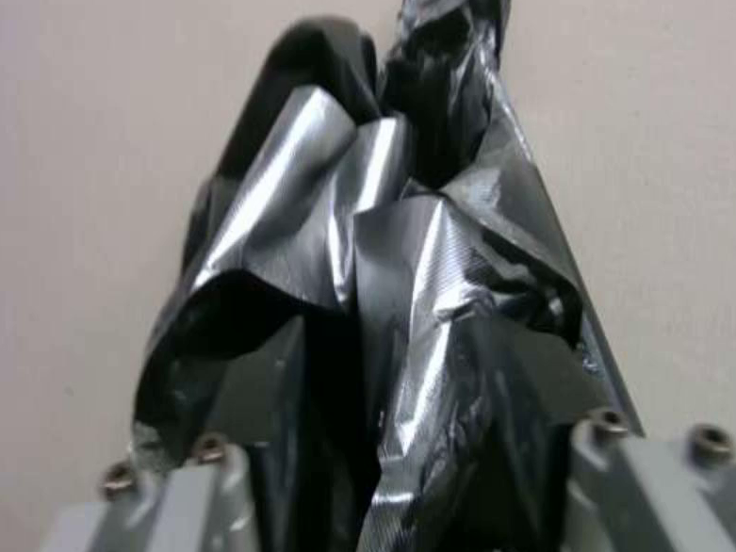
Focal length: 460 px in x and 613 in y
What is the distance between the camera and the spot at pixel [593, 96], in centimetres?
26.0
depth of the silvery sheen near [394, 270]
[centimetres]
13.0
